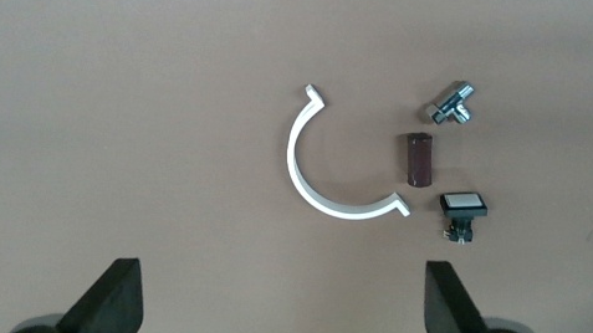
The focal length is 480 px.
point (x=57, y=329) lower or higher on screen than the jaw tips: Lower.
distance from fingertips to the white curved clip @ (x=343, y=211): 0.44 m.
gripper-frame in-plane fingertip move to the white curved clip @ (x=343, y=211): Right by 0.05 m / down by 0.11 m.
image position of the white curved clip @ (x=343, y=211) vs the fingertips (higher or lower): Higher.
